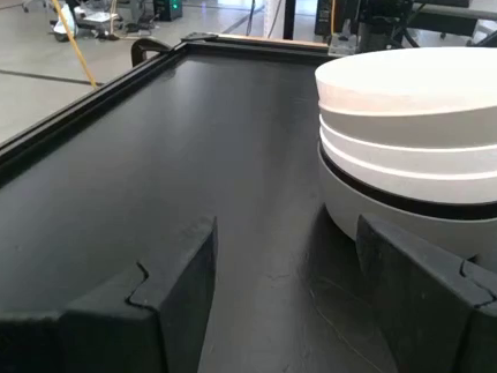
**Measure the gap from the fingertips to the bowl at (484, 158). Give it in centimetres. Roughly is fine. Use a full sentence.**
From the fingertips, the distance to the bowl at (484, 158) comes to 15 centimeters.

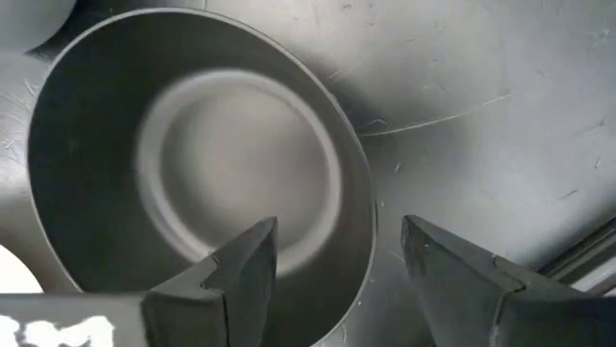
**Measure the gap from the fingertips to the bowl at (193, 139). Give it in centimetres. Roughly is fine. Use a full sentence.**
From the fingertips, the distance to the bowl at (193, 139) comes to 13 centimeters.

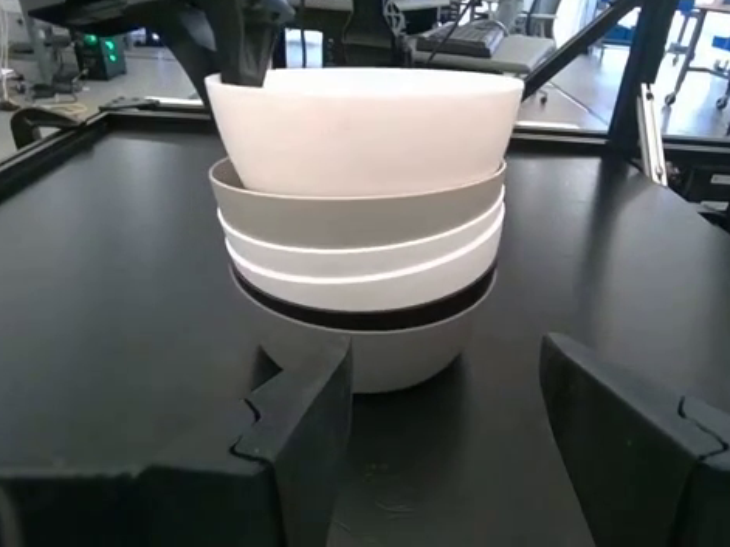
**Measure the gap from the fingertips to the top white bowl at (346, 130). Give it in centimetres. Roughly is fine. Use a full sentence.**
From the fingertips, the distance to the top white bowl comes to 11 centimeters.

